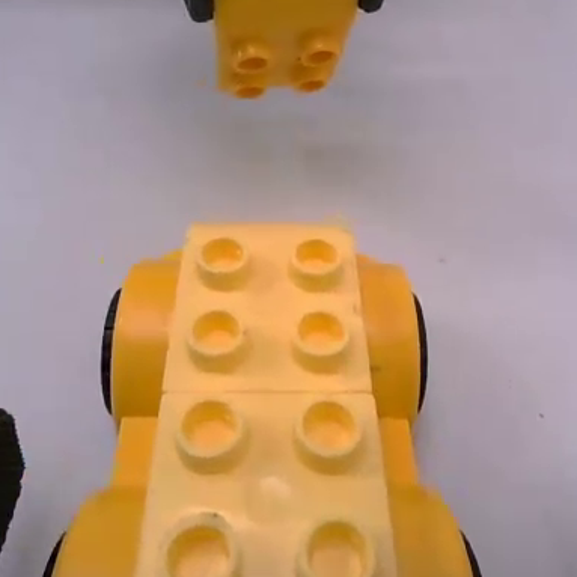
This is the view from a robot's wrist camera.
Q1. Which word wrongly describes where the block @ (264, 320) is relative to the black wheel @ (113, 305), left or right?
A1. left

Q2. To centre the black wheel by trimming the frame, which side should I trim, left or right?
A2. right

